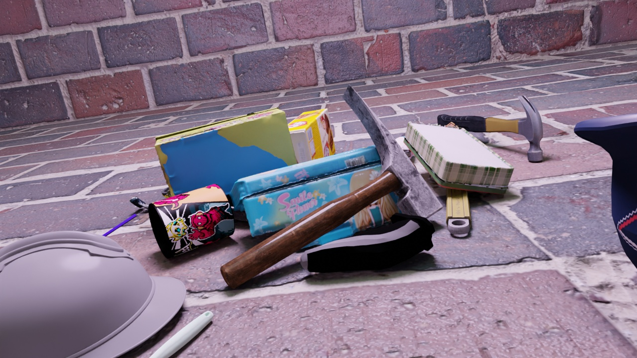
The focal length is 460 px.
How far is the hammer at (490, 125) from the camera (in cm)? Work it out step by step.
Edge pixels: (437, 116), (542, 159)
True span across the view ≈ 24.1 cm
Apparent span = √((542 − 437)² + (159 − 116)²) = 113 px
Depth = focal length × true span / apparent span = 460 × 24.1 / 113 = 98.1 cm
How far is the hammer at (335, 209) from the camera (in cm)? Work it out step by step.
Edge pixels: (222, 277), (398, 144)
True span across the view ≈ 28.9 cm
Apparent span = √((398 − 222)² + (277 − 144)²) = 221 px
Depth = focal length × true span / apparent span = 460 × 28.9 / 221 = 60.2 cm
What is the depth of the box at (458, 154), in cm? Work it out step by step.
Edge pixels: (409, 122), (500, 193)
True span across the view ≈ 19.3 cm
Apparent span = √((500 − 409)² + (193 − 122)²) = 115 px
Depth = focal length × true span / apparent span = 460 × 19.3 / 115 = 77.2 cm
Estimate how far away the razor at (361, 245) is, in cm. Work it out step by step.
Edge pixels: (309, 271), (430, 222)
True span across the view ≈ 15.4 cm
Apparent span = √((430 − 309)² + (271 − 222)²) = 131 px
Depth = focal length × true span / apparent span = 460 × 15.4 / 131 = 54.1 cm
